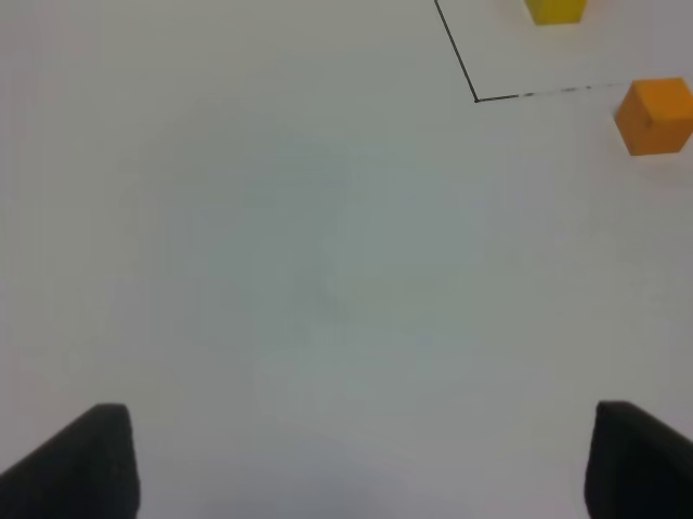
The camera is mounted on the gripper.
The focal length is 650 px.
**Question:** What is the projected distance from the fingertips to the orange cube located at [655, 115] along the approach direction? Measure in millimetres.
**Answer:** 378 mm.

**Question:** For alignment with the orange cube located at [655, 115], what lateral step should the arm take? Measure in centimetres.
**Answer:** Right: 21.7 cm.

